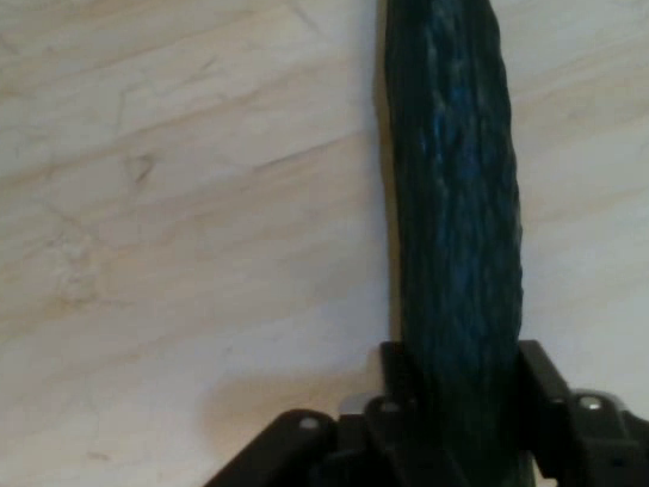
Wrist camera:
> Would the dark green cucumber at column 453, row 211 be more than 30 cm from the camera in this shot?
no
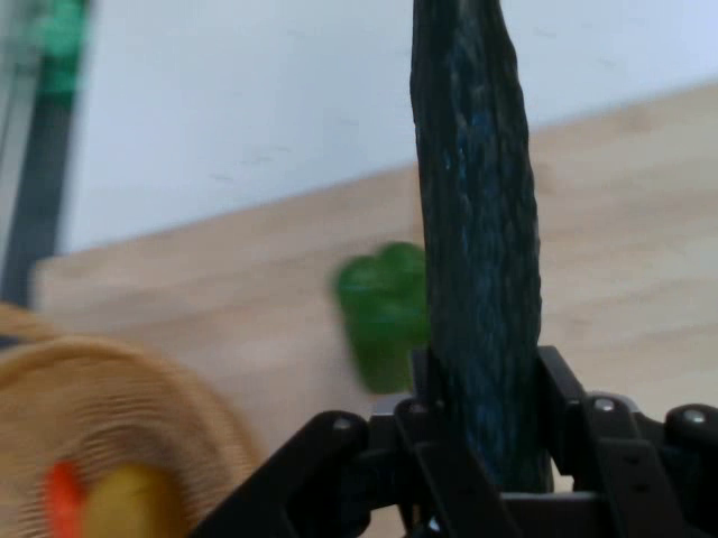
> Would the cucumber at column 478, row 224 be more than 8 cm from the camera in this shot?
yes
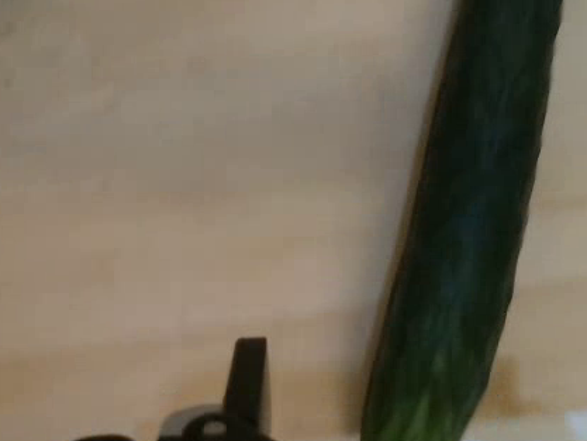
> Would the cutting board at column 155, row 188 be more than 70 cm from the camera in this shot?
no
